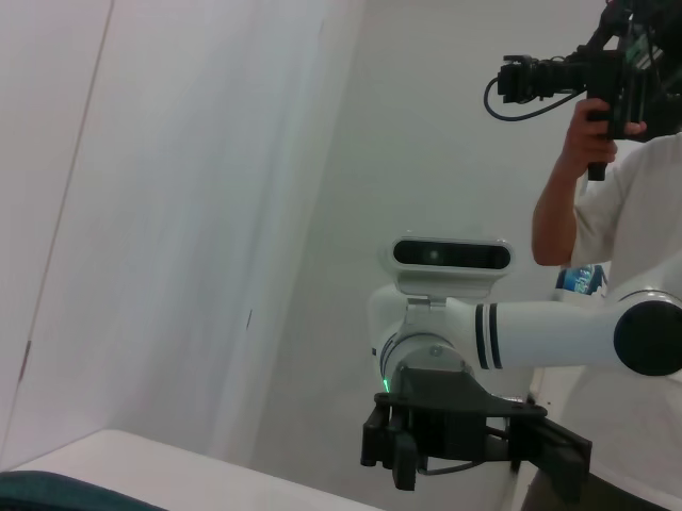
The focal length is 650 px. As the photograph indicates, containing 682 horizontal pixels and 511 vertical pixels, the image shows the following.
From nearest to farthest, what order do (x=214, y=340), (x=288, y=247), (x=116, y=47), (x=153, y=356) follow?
(x=116, y=47) < (x=153, y=356) < (x=214, y=340) < (x=288, y=247)

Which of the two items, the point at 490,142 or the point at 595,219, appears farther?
the point at 490,142

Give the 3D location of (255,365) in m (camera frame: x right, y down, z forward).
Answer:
(-0.193, 0.261, 1.584)

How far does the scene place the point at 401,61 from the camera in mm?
1778

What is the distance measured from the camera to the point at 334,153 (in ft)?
5.896

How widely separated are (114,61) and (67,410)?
414 millimetres

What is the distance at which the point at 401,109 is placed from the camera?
1.780 m

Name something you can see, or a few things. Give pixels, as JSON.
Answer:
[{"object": "person", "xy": [629, 203]}]

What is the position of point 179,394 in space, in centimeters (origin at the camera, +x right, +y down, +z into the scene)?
(-26.9, 23.7, 113.6)

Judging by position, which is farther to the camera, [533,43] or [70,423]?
[533,43]

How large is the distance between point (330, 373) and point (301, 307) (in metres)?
0.202

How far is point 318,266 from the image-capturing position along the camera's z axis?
1809mm

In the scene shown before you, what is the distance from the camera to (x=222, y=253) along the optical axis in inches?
45.61

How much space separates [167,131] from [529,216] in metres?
1.171

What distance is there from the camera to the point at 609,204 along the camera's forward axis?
3.428 ft

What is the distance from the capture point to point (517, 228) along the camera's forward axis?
1759 millimetres

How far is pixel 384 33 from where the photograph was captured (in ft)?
5.846

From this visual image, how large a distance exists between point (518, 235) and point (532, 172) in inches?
6.79
